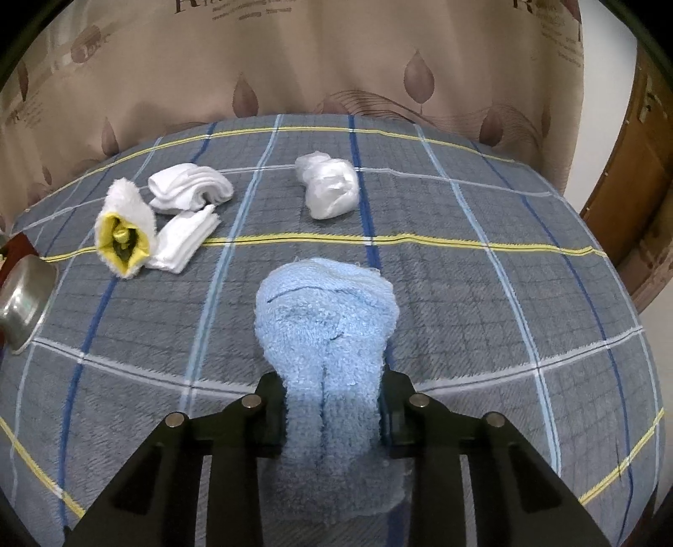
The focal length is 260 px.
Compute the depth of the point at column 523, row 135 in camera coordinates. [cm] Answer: 33.3
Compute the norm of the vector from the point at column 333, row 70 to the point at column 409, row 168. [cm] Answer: 20.0
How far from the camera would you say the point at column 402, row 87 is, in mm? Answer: 303
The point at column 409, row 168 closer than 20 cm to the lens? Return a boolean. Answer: False
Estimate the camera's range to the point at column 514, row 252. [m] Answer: 0.189
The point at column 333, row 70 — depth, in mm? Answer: 280
